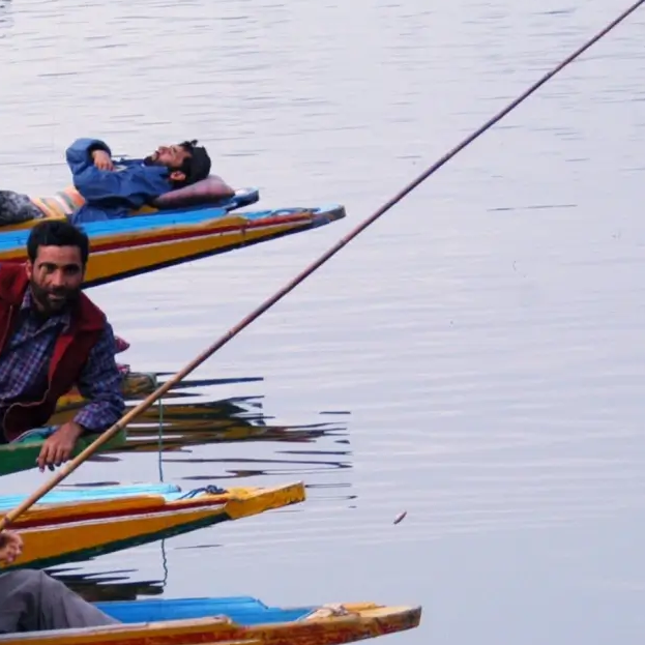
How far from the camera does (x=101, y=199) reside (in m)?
19.2

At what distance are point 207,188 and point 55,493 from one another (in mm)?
6018

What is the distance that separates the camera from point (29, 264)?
13669mm

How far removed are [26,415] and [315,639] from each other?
11.9 ft

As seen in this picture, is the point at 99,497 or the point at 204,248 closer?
the point at 99,497

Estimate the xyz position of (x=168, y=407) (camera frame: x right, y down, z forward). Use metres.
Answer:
(-0.60, 0.33, 17.70)

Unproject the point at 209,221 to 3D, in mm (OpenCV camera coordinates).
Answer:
(-469, -422, 18913)

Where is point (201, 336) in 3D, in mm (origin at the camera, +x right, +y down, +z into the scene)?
(-516, 62, 19388)

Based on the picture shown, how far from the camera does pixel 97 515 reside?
12.6 m

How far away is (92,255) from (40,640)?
826 centimetres

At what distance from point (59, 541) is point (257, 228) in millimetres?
6584

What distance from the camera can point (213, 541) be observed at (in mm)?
14651

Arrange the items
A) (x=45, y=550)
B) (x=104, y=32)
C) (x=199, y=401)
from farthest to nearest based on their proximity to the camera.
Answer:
1. (x=104, y=32)
2. (x=199, y=401)
3. (x=45, y=550)

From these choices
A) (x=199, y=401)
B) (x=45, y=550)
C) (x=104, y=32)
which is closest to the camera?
(x=45, y=550)

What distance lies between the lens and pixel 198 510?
12584 mm

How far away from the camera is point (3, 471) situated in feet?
45.2

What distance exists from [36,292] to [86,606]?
284cm

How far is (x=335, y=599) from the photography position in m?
13.4

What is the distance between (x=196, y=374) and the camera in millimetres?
18745

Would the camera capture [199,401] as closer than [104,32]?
Yes

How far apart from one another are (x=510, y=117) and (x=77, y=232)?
664 inches

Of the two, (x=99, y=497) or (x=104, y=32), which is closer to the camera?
(x=99, y=497)

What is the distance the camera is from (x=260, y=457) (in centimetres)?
1635
